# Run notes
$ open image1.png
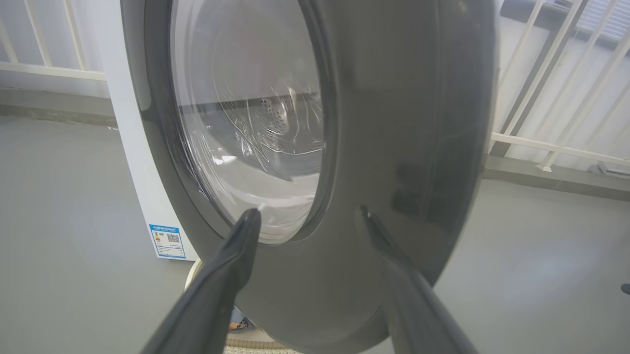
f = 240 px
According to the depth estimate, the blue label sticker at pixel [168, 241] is 54.9 centimeters from the camera.
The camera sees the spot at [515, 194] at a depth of 114.8 centimeters.
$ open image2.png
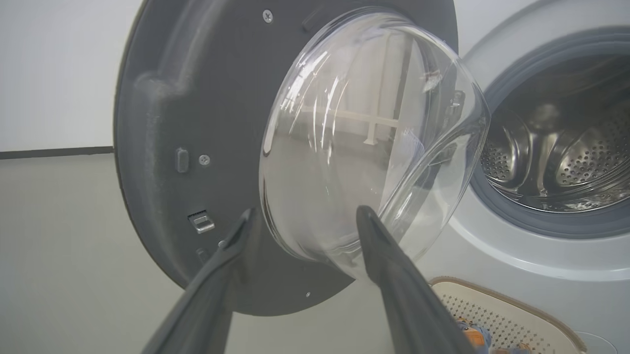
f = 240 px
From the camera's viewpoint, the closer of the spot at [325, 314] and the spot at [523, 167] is the spot at [523, 167].
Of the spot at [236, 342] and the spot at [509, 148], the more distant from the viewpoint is the spot at [236, 342].
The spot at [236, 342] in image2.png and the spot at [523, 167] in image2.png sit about 65.2 centimeters from each other.
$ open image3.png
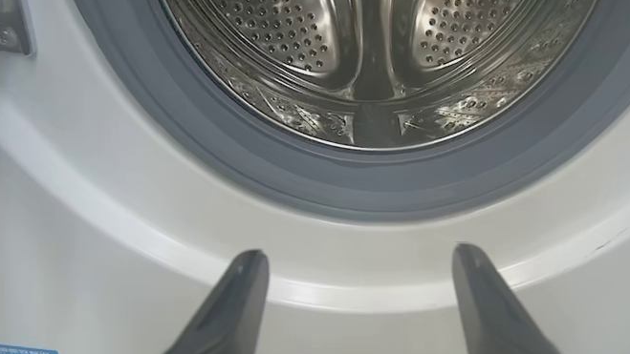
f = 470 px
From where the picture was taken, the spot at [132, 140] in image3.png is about 28.7 centimeters away.
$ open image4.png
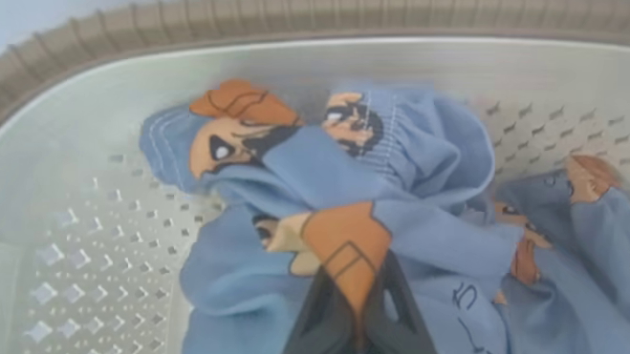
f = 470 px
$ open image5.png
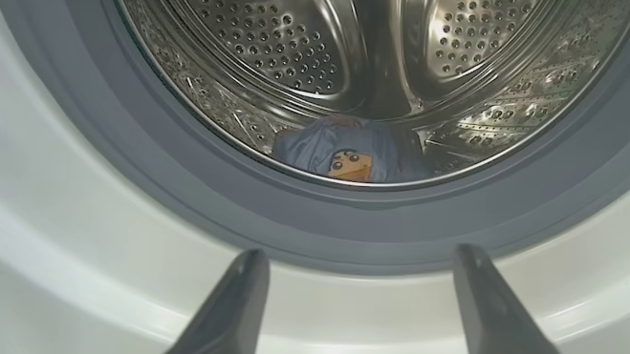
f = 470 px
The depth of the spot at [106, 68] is 20.9 centimeters.
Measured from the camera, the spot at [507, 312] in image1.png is 59.6 centimeters away.
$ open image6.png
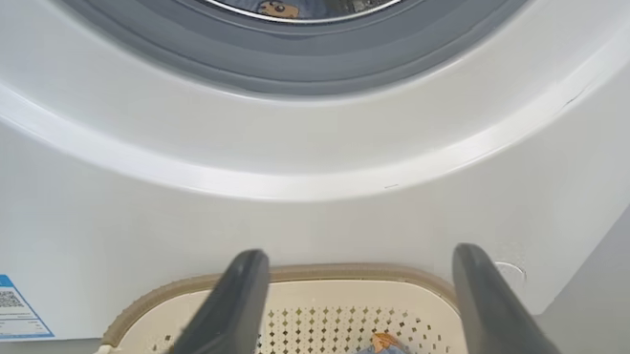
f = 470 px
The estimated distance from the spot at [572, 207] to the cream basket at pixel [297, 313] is 25.0 centimeters.
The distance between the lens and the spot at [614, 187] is 34.9 centimeters.
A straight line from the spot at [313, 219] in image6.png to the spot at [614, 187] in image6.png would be 23.8 centimeters long.
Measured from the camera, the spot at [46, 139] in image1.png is 102.0 centimeters away.
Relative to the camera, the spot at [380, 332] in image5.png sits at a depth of 30.6 centimeters.
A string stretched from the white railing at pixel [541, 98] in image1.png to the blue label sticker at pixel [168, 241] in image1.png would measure 163.9 centimeters.
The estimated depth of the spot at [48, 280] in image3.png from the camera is 34.3 centimeters.
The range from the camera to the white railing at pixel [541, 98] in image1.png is 113.3 centimeters.
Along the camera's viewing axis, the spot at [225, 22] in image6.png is 28.9 centimeters out.
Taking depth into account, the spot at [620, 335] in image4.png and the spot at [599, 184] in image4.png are 6.1 centimeters apart.
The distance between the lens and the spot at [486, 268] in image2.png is 49.0 centimeters.
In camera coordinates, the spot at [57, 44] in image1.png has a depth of 102.1 centimeters.
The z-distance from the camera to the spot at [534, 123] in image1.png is 120.5 centimeters.
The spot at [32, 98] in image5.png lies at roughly 21.0 centimeters from the camera.
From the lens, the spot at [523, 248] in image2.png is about 44.3 centimeters away.
